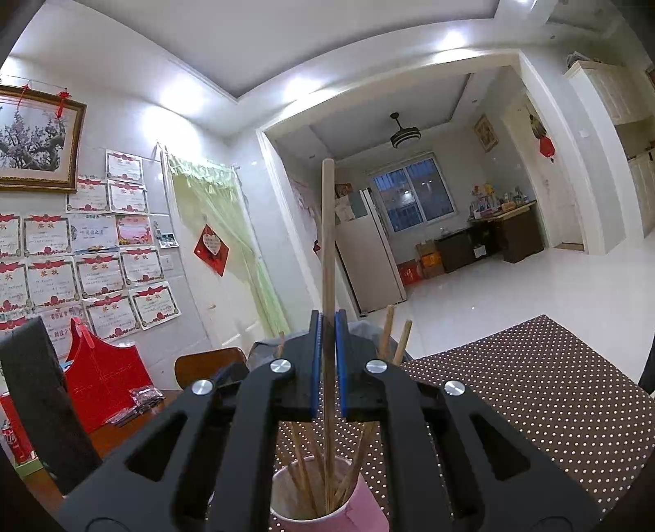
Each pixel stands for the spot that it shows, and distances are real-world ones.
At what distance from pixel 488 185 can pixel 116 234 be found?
204.18 inches

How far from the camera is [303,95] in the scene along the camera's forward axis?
82.32 inches

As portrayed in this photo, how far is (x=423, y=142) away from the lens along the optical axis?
4.276 metres

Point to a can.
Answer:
(12, 434)

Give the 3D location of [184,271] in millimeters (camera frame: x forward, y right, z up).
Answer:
(1356, -864, -114)

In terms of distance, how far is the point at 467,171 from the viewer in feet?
13.596

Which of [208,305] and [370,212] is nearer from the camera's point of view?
[208,305]

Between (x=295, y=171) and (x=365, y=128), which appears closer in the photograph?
(x=295, y=171)

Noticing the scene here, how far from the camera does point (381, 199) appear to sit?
181.54 inches

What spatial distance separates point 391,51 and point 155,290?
8.526 ft

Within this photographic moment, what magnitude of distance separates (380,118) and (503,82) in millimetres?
1953

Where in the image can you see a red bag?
(102, 381)

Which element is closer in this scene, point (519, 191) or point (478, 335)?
point (478, 335)

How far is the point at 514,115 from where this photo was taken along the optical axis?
2.449 m

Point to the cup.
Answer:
(360, 512)

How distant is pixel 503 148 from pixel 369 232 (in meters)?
2.616

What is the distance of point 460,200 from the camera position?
4242 mm

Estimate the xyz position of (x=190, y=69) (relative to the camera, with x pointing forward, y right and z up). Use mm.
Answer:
(1244, -976, 1303)

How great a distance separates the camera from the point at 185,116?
1.691 m

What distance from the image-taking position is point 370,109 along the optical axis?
2.969 m
